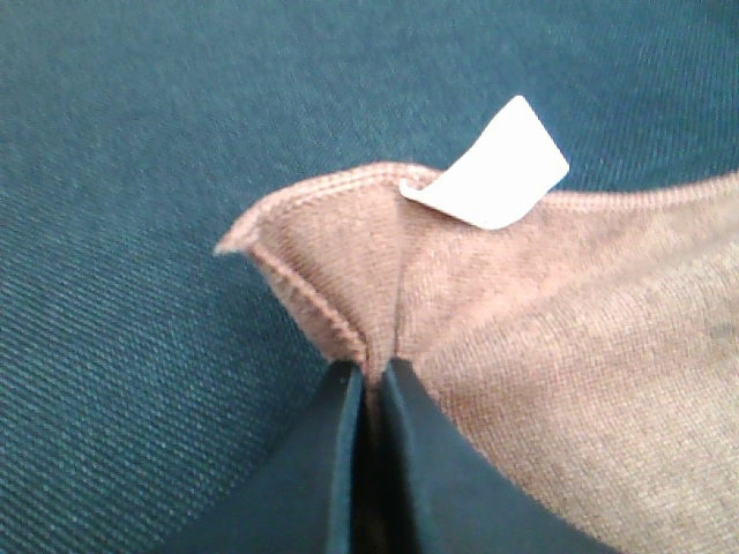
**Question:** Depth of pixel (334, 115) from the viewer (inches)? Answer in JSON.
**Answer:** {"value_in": 7.8}

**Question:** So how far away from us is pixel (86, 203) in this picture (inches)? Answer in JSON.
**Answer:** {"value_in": 7.1}

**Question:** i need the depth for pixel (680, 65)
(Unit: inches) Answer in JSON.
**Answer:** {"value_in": 8.2}

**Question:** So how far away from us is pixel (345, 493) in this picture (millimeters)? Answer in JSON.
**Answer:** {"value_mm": 75}

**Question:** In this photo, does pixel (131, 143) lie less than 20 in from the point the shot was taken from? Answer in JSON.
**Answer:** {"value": true}

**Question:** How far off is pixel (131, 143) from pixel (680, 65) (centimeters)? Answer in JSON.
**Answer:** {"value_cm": 19.6}

